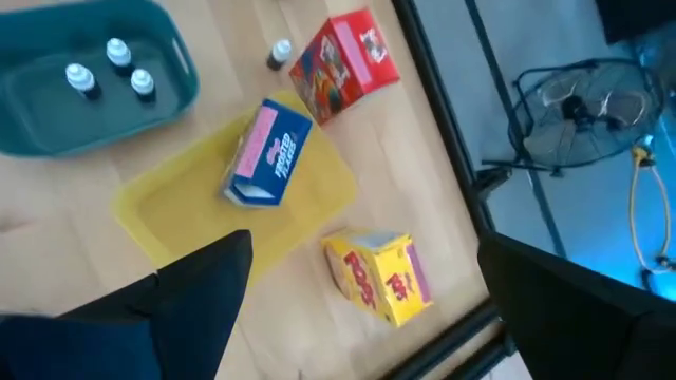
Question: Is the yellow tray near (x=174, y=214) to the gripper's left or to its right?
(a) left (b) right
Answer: (a)

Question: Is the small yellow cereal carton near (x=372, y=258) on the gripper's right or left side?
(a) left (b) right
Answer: (b)

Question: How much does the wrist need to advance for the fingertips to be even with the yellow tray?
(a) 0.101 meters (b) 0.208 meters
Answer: (b)

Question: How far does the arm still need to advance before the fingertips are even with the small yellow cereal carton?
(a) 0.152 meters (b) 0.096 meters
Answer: (a)

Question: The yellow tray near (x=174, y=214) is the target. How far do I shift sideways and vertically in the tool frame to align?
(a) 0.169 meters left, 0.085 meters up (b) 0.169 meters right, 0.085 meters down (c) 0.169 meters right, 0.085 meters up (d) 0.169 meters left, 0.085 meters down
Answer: (d)

